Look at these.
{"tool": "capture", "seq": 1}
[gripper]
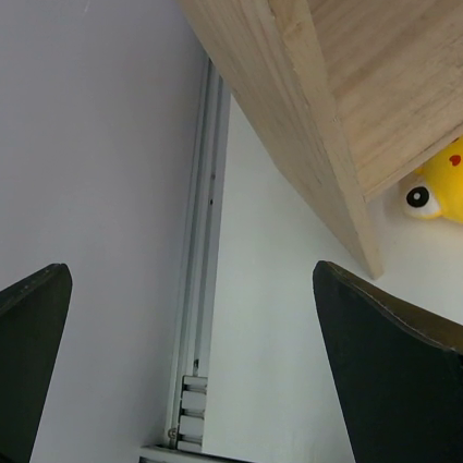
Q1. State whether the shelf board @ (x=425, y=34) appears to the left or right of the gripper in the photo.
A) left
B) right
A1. B

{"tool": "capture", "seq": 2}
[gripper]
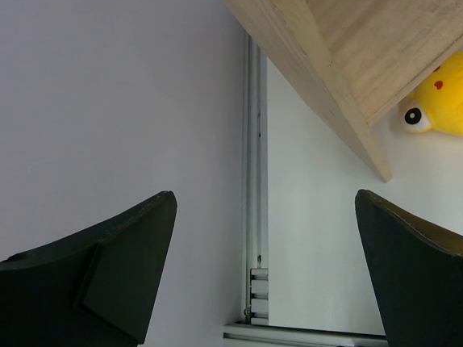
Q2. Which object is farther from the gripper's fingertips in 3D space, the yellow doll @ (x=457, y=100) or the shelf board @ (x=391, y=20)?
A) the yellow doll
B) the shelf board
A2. A

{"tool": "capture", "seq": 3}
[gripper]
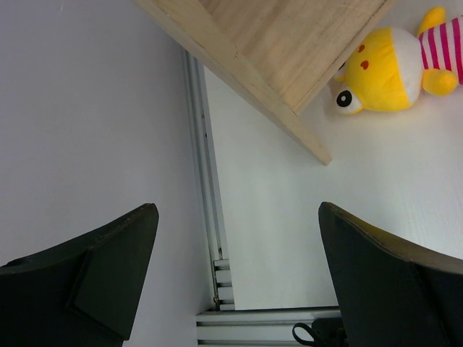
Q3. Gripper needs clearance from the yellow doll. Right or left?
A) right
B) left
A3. B

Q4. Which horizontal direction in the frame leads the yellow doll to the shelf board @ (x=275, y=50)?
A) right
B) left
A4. B

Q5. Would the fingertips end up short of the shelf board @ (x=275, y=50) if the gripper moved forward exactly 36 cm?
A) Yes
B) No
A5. B

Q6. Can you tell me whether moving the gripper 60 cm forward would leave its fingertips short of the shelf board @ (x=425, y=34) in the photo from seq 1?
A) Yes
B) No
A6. B

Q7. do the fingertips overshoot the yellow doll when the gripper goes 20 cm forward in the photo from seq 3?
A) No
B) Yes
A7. A

